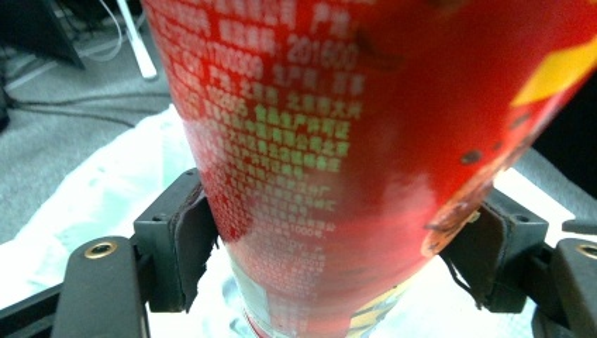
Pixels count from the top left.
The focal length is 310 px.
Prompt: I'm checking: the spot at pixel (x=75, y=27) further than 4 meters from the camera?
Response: No

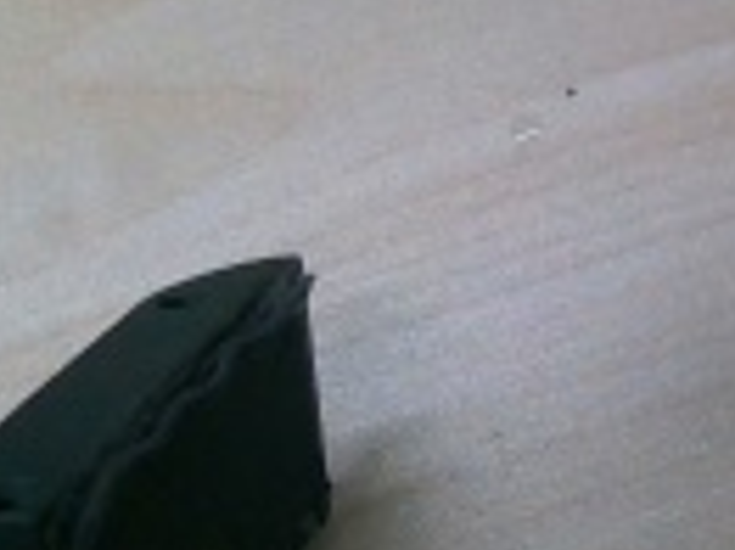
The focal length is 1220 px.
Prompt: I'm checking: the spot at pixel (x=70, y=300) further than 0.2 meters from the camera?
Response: No

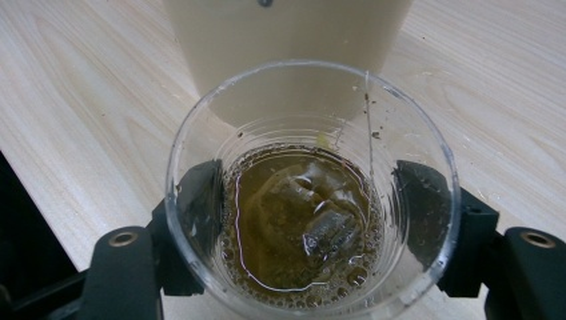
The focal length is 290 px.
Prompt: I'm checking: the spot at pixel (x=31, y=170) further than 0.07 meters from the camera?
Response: Yes

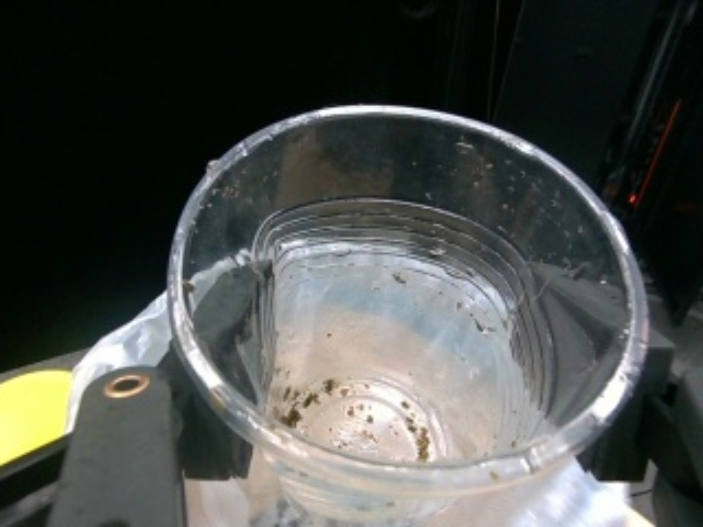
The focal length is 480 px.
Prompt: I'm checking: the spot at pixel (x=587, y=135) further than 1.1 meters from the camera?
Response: Yes

